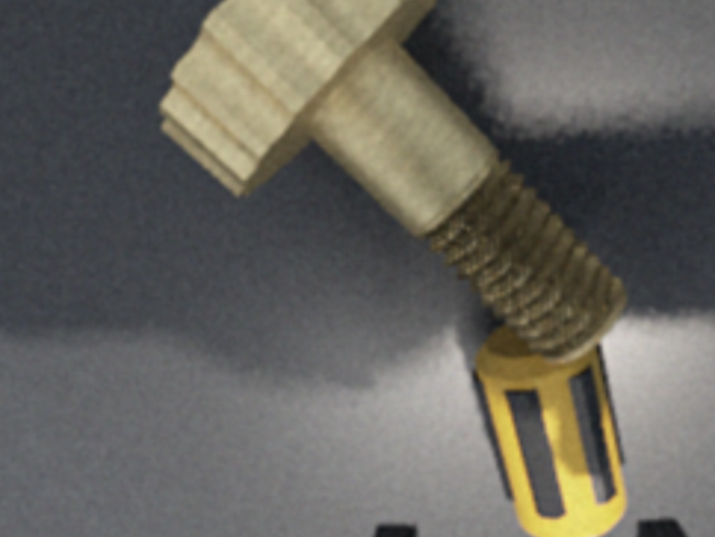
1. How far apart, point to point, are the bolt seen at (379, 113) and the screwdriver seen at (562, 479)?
Just about 7.6 centimeters.
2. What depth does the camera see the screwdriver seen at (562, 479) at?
That's 11.1 centimeters.
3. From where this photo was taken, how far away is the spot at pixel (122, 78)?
I'd estimate 12.7 centimeters.
